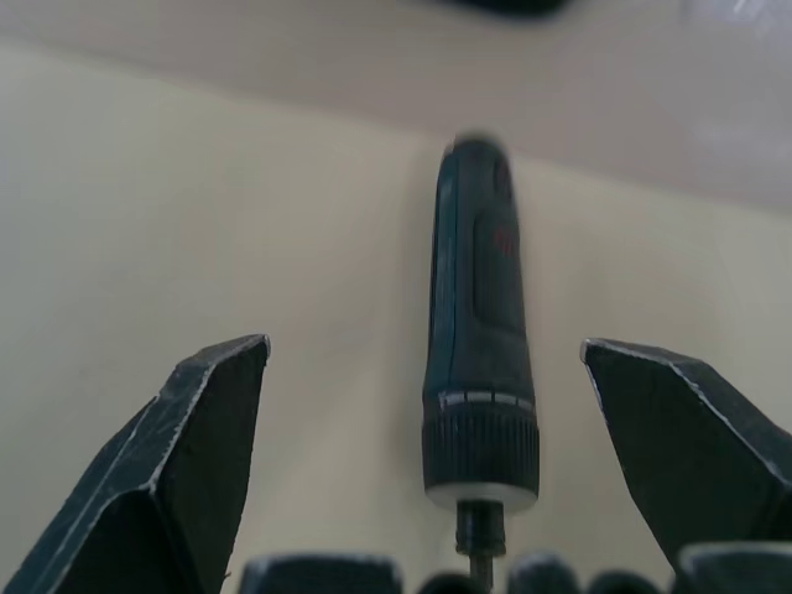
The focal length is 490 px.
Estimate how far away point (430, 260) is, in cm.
21.7
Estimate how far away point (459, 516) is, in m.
0.142
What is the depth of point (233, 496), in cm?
7.8
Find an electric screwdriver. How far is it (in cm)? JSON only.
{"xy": [479, 438], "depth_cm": 14.1}
